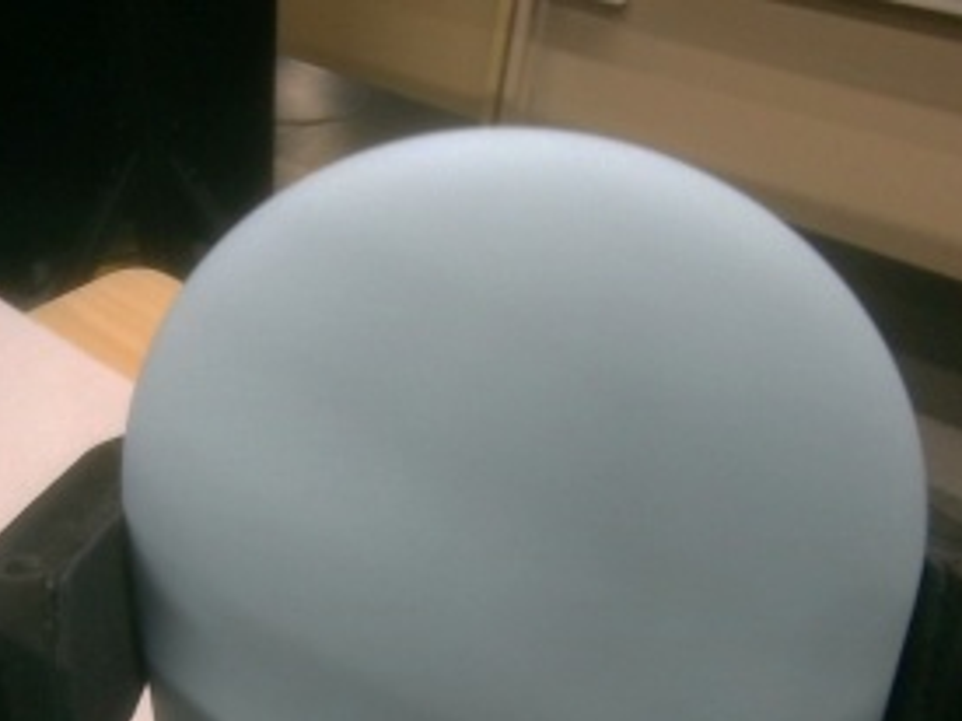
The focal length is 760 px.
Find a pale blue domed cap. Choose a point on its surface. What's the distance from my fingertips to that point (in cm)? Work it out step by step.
Where the fingertips would meet: pixel (447, 464), depth ~ 11.2 cm
Pale blue domed cap: pixel (522, 509), depth ~ 6.5 cm
Ahead = object depth - fingertip depth = 6.5 - 11.2 = -4.7 cm
Right of the fingertips ~ 0.3 cm
Down from the fingertips ~ 0.1 cm
Distance = sqrt(ahead**2 + right**2 + down**2) = sqrt((-4.7)**2 + 0.3**2 + 0.1**2) = 4.7 cm
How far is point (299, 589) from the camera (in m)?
0.07
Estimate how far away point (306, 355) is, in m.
0.07
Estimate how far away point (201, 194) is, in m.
1.34
